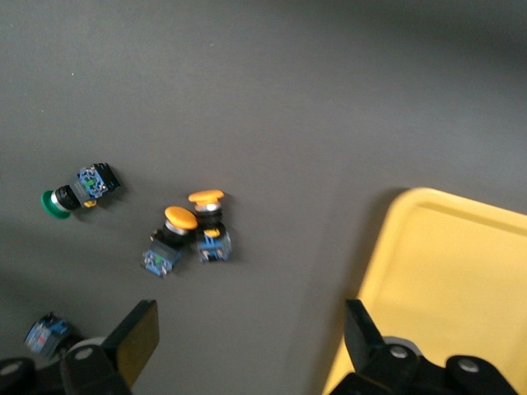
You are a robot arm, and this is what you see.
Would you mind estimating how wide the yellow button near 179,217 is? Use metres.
0.033 meters.

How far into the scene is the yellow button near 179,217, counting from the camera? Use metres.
0.358 meters.

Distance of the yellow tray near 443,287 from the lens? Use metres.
0.379 meters.

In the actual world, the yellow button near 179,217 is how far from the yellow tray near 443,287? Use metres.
0.322 meters.

